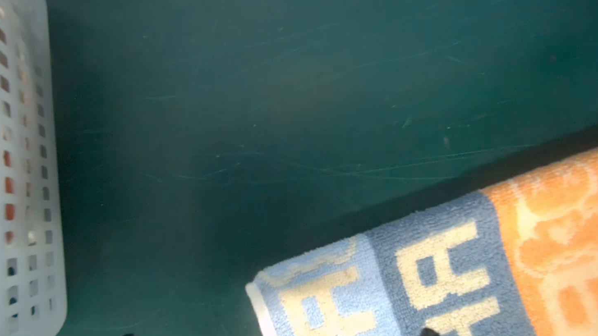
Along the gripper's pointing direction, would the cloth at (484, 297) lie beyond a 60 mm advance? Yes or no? no
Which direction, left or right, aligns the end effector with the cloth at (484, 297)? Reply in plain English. The cloth at (484, 297)? right.
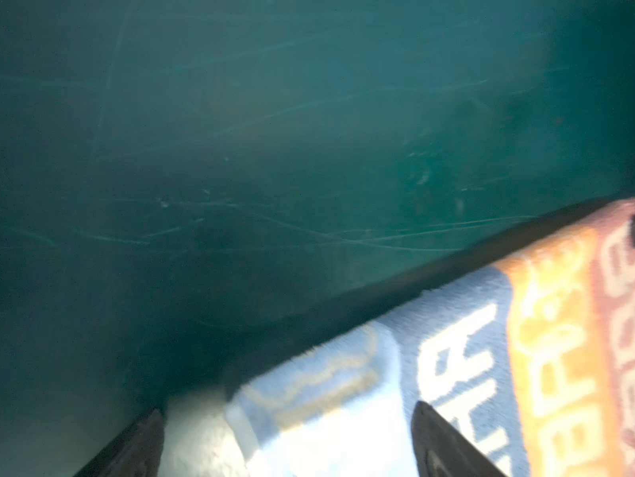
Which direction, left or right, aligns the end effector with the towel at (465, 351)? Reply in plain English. The towel at (465, 351)? right.
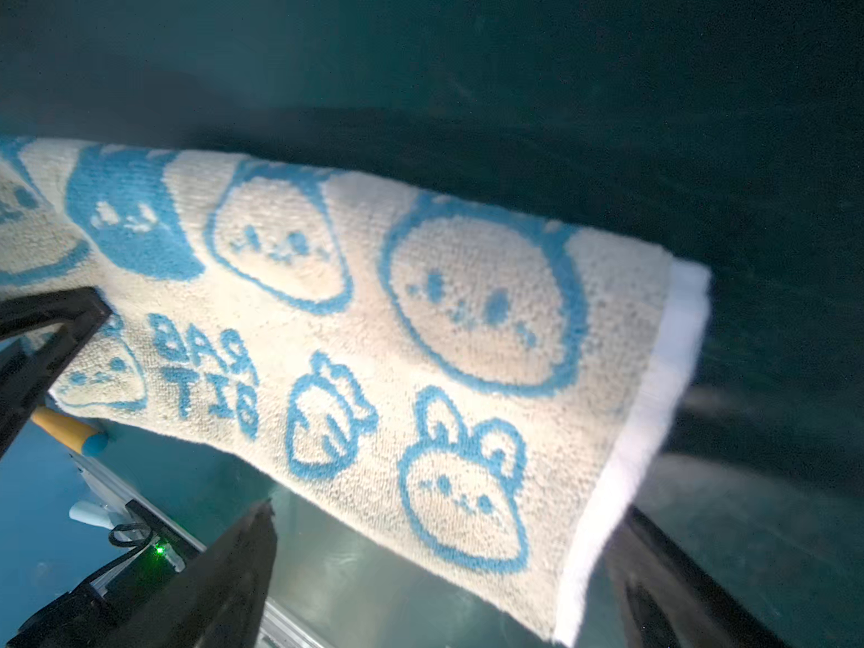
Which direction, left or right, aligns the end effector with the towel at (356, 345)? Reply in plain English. The towel at (356, 345)? left.
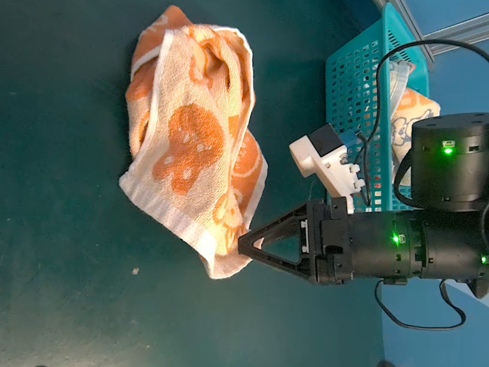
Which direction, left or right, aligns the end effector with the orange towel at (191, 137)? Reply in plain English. The orange towel at (191, 137)? left.
